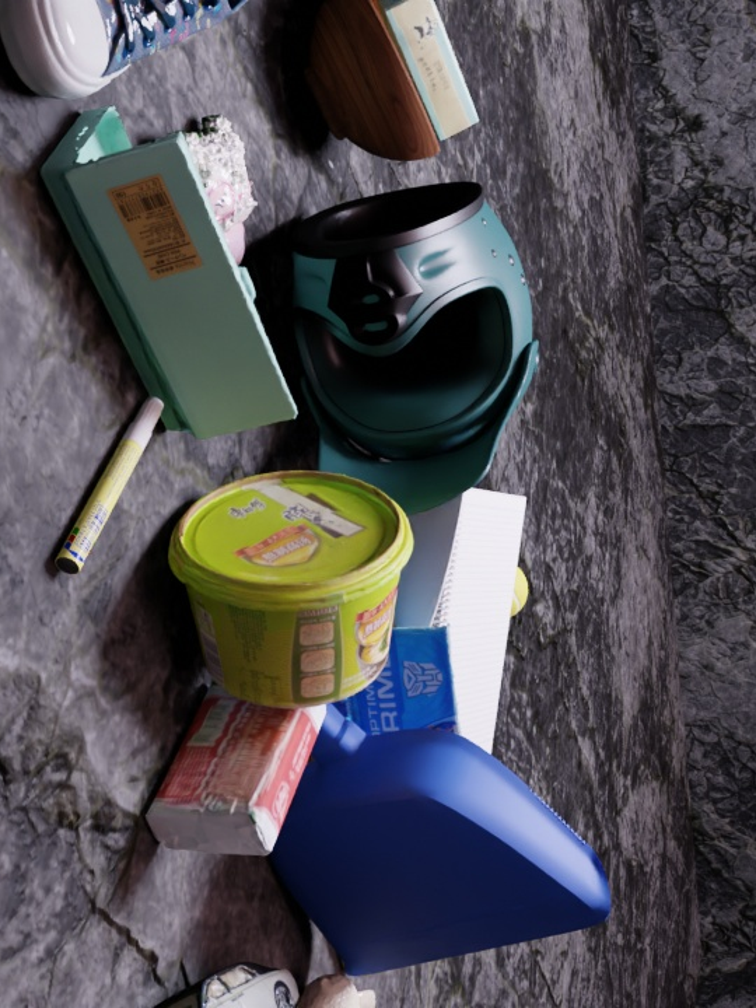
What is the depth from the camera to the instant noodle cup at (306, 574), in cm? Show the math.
Opposite edges: (169, 552), (412, 552)
Real span across the view ≈ 14.9 cm
Span in pixels = 412 − 169 = 243 px
Focal length ≈ 1280 px
Distance = focal length × real span ÷ span in pixels = 1280 × 14.9 ÷ 243 = 78.5 cm
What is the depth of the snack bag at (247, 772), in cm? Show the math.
Opposite edges: (153, 835), (326, 706)
Real span across the view ≈ 13.0 cm
Span in pixels = √((326 − 153)² + (835 − 706)²) = 216 px
Distance = focal length × real span ÷ span in pixels = 1280 × 13.0 ÷ 216 = 77.0 cm
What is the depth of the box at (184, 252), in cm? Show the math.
Opposite edges: (89, 111), (241, 432)
Real span across the view ≈ 20.0 cm
Span in pixels = √((241 − 89)² + (432 − 111)²) = 355 px
Distance = focal length × real span ÷ span in pixels = 1280 × 20.0 ÷ 355 = 72.1 cm
